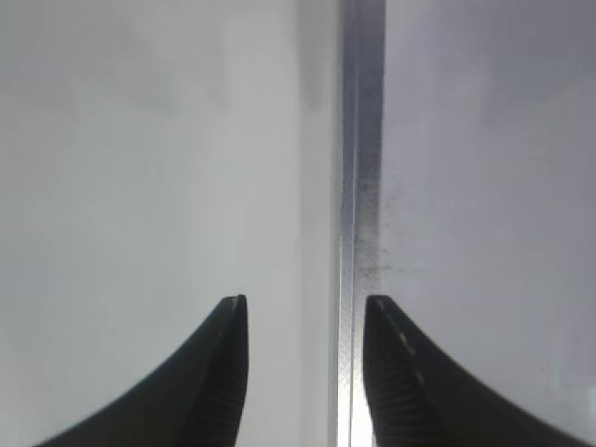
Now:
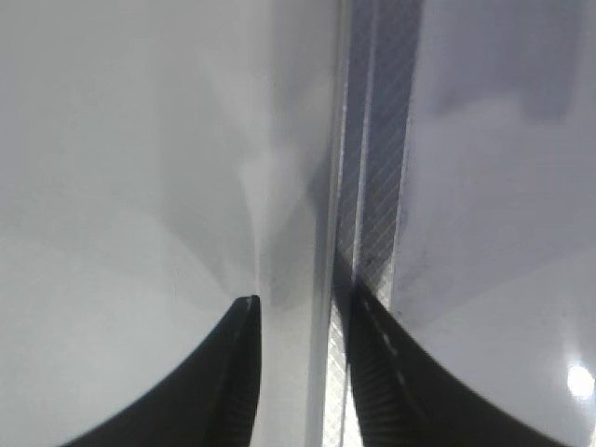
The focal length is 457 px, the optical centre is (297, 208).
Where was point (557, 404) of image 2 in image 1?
[511, 293]
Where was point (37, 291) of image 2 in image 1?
[152, 214]
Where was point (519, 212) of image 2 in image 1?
[465, 149]
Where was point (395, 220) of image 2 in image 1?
[383, 156]
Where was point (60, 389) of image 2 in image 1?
[164, 285]
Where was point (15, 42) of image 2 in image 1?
[147, 53]
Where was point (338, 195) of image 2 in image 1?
[345, 140]
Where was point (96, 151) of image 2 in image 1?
[192, 119]
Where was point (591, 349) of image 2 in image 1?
[530, 249]
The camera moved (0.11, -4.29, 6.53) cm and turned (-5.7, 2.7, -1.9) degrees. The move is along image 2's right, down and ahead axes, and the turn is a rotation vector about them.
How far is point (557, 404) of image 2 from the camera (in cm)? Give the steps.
Match in image 1: (511, 293)
Lens distortion: small
Without the rotation = (511, 293) rotated by (5.7, -2.7, 1.9) degrees = (480, 252)
Shift in y = 252 - 404 = -152 px
Pixels from centre = 252 - 208 = 44 px
Depth = (focal length * move down - pixels from centre * move ahead) / shift = (457 * (-4.29) - 44 * 6.53) / (-152) = (-1960.53 - 287.32) / (-152) = -2247.85 / (-152) = 14.8 cm
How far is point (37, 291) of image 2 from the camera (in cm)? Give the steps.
Match in image 1: (152, 214)
Lens distortion: small
Without the rotation = (152, 214) rotated by (5.7, -2.7, 1.9) degrees = (128, 163)
Shift in y = 163 - 291 = -128 px
Pixels from centre = 163 - 208 = -45 px
Depth = (focal length * move down - pixels from centre * move ahead) / shift = (457 * (-4.29) - (-45) * 6.53) / (-128) = (-1960.53 - (-293.85)) / (-128) = -1666.68 / (-128) = 13.0 cm
